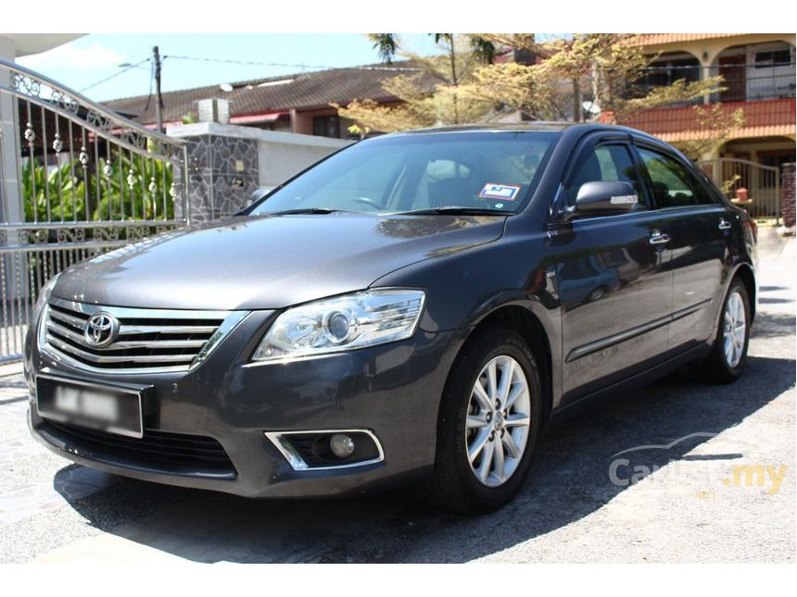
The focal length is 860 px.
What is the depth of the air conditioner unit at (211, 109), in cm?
919.5
